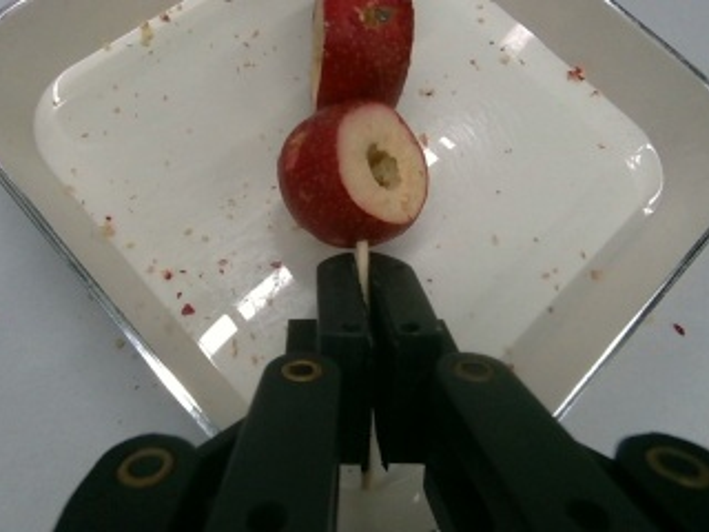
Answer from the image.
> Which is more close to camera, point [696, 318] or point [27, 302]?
Point [27, 302]
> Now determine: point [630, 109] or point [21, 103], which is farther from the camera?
Point [630, 109]
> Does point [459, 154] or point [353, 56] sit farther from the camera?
Point [459, 154]
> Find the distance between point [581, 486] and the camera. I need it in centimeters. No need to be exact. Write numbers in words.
Five centimetres
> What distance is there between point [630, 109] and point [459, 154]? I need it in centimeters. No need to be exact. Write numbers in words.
Five centimetres
